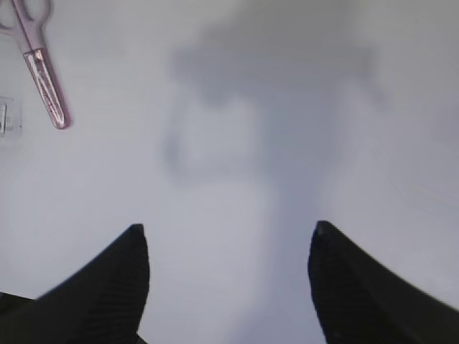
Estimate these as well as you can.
Input: Shift the hand to face the scissors at column 26, row 30: how much over and up or down?
Output: left: 166 millimetres and up: 48 millimetres
Input: Estimate the distance between the camera and the scissors at column 26, row 30.
Output: approximately 299 millimetres
